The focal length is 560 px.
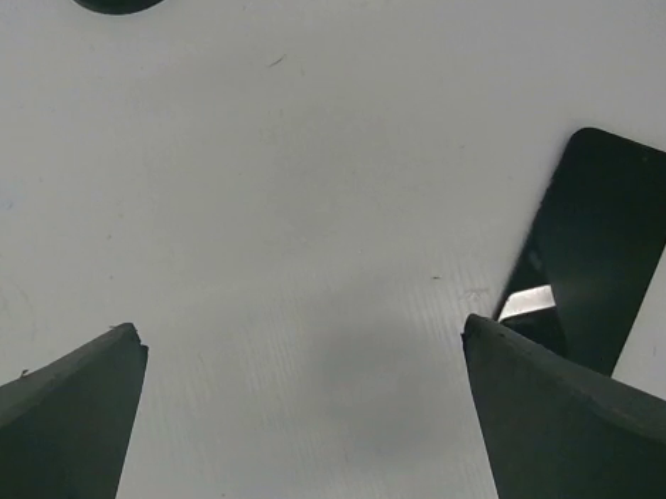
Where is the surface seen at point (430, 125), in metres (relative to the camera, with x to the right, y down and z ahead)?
(0.060, -0.075, 0.344)

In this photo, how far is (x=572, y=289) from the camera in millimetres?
319

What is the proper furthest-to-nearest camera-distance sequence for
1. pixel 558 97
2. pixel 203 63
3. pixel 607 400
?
pixel 203 63 > pixel 558 97 > pixel 607 400

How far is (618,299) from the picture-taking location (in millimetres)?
315

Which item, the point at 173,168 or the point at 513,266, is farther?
the point at 173,168

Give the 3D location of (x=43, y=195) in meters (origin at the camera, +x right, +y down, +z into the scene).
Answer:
(-0.194, -0.036, 0.362)

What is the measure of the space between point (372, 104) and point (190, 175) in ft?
0.405

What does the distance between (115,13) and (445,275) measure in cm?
28.0

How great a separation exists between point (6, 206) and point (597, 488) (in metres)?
0.388

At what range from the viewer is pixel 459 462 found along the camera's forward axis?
1.037 feet

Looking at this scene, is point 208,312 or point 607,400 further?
point 208,312

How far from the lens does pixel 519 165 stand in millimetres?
335

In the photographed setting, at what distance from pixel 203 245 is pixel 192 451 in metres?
0.127

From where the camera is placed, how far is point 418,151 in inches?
13.47

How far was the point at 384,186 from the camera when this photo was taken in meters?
0.341

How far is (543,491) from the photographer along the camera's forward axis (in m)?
0.102

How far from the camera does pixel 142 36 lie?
1.215ft

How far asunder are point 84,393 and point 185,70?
29.9cm

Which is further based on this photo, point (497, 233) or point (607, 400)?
point (497, 233)

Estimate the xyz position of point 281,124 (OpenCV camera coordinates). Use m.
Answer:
(-0.033, -0.079, 0.353)

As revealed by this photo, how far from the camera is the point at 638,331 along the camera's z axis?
0.317m

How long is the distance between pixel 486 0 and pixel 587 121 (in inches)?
3.83

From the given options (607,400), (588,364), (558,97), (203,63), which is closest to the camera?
(607,400)
